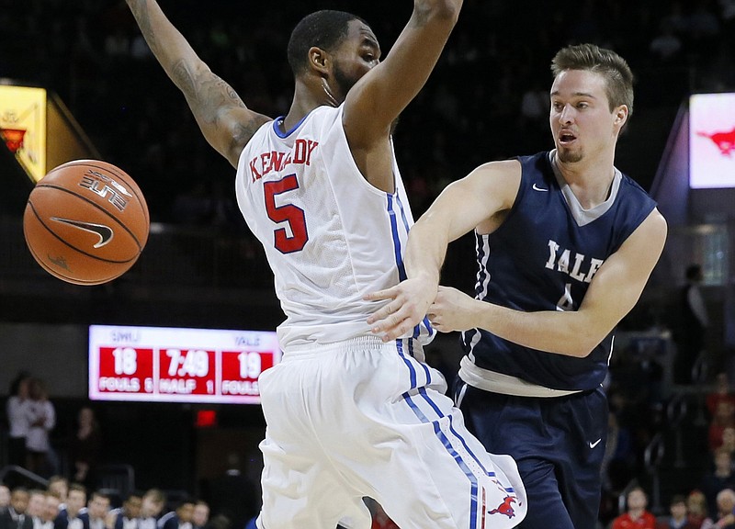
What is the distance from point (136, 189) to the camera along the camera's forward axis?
209 inches

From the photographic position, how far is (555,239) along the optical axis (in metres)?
4.21

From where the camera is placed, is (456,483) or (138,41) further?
(138,41)

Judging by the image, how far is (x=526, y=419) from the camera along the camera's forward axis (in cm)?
426

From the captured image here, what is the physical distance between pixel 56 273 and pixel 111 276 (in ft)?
0.75

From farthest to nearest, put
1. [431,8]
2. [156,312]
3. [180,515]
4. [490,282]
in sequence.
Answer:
1. [156,312]
2. [180,515]
3. [490,282]
4. [431,8]

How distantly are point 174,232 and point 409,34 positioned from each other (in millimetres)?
13651

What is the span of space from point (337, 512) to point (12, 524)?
9650 millimetres

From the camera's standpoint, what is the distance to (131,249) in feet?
16.8

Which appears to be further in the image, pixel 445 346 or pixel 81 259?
pixel 445 346

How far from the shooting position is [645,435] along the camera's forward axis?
49.6ft

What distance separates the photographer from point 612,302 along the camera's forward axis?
161 inches

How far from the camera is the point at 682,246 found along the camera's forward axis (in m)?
16.4

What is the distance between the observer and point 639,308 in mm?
16641

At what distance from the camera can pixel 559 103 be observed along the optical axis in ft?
13.9

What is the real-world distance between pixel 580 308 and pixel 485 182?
1.81ft

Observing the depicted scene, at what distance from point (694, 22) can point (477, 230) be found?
52.8 ft

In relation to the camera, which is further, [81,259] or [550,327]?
[81,259]

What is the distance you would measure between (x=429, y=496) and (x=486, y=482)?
19 centimetres

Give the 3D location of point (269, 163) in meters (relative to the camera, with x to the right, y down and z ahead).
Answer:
(-0.34, -0.35, 4.12)

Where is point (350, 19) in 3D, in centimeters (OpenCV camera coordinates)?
(-6, -86, 419)

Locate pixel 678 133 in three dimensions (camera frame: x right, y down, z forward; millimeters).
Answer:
(4489, -1890, 17141)

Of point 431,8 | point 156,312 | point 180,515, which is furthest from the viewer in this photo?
point 156,312
